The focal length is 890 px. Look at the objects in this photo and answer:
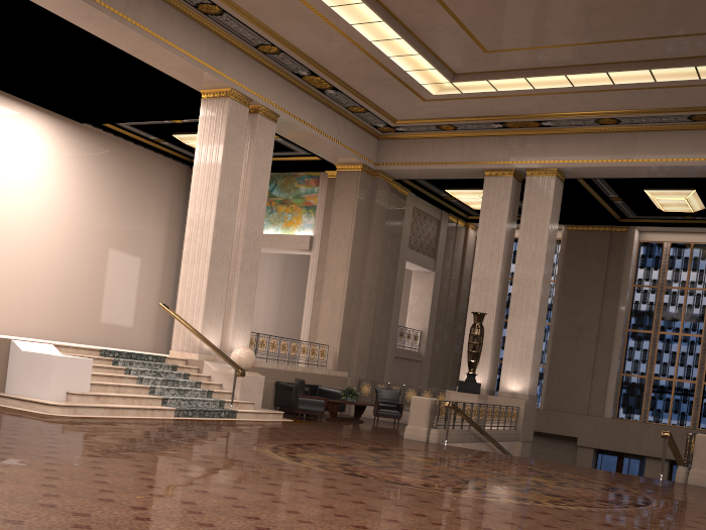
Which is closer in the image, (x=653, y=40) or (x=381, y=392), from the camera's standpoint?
(x=653, y=40)

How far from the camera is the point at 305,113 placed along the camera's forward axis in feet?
66.6

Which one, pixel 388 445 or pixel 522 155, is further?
pixel 522 155

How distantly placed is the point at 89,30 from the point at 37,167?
6.21m

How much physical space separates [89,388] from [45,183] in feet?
30.6

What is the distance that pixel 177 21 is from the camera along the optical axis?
1634cm

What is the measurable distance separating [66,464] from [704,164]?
53.6 feet

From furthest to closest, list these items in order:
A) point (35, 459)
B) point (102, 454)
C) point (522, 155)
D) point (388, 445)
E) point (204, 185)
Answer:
point (522, 155) > point (204, 185) > point (388, 445) > point (102, 454) > point (35, 459)

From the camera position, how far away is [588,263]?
90.0 ft

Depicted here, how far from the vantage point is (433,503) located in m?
7.93

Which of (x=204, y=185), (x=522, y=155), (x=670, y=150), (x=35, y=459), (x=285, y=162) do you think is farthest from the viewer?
(x=285, y=162)

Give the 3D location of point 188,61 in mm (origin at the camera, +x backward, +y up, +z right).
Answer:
(-16659, 3687, -3023)

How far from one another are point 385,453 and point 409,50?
27.8 ft

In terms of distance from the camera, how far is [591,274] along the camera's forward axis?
2735 centimetres

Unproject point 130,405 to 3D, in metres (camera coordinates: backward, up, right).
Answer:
(-13.68, -2.19, -3.50)

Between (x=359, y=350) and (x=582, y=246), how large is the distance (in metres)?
8.53

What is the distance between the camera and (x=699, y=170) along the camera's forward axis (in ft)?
66.2

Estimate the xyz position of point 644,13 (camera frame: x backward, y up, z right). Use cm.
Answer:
(-1541, 400, 469)

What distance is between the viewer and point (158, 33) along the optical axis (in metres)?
15.9

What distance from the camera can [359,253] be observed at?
76.0ft

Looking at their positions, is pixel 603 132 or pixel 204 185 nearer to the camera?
pixel 204 185

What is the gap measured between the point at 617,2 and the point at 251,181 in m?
7.66

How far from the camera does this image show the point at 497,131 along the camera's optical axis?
2202cm
